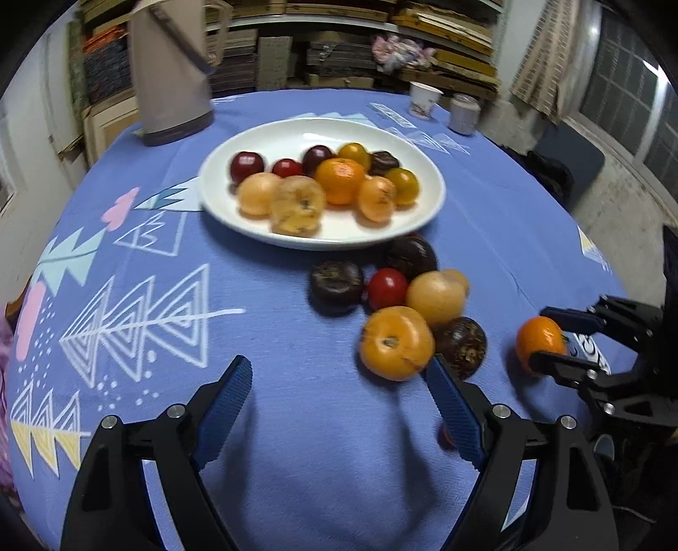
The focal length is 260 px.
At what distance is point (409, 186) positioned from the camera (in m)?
0.22

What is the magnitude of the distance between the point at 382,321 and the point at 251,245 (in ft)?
0.43

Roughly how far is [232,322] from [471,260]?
0.22 metres

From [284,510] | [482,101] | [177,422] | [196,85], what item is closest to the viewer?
[177,422]

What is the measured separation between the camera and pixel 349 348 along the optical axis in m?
0.17

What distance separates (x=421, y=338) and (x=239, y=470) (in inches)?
5.10

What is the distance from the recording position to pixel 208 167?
0.23 meters

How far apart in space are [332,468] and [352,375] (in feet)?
0.20

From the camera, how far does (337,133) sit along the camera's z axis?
32.0cm

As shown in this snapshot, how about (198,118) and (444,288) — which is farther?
(198,118)

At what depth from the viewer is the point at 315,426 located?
13.6 centimetres

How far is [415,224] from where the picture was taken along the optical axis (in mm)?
194

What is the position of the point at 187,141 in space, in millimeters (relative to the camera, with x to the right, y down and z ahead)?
(-265, -255, 343)

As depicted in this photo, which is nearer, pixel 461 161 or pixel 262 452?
pixel 262 452

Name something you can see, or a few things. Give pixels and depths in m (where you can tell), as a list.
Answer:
- tablecloth [296,424]: 0.135 m
- plate [321,237]

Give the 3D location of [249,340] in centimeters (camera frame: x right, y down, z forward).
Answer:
(-6.0, 3.4, 16.3)

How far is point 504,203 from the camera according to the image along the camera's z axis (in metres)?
0.31

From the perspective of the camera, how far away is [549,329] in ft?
0.46
